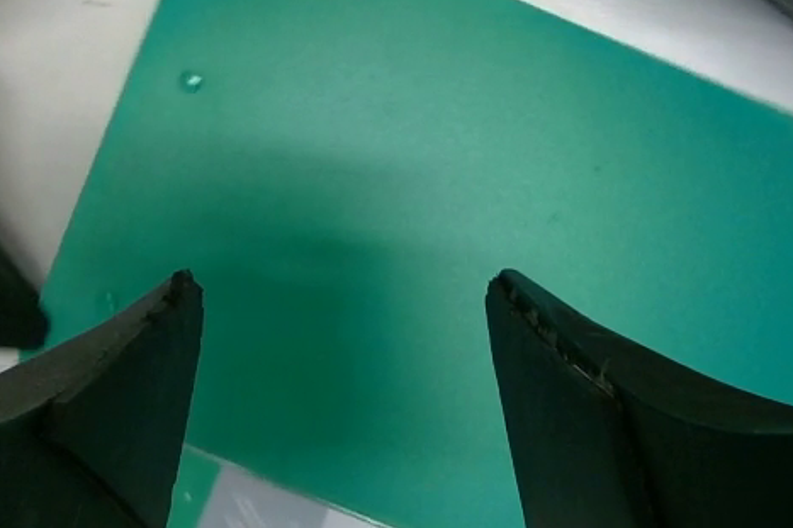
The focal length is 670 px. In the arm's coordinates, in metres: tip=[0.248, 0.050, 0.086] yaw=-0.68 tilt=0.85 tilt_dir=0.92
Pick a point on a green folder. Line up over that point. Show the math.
Green folder: pixel (352, 133)
Spot straight below the gripper: (352, 245)
Gap right in the picture ~ 0.000 m
Gap up in the picture ~ 0.041 m
Picture right, in the arm's axes = (cos(yaw), sin(yaw)) = (cos(-0.68), sin(-0.68)) = (0.778, -0.629)
Picture up, in the arm's axes = (-sin(yaw), cos(yaw)) = (0.629, 0.778)
Move = gap right * picture right + gap up * picture up = 0.000 * (0.778, -0.629) + 0.041 * (0.629, 0.778) = (0.026, 0.032) m
Target = tip + move = (0.248, 0.050) + (0.026, 0.032) = (0.274, 0.082) m
Distance to move = sqrt(0.026**2 + 0.032**2) = 0.041 m
Lined up to begin with (within 0.02 m)? 0.041 >= 0.02, so no
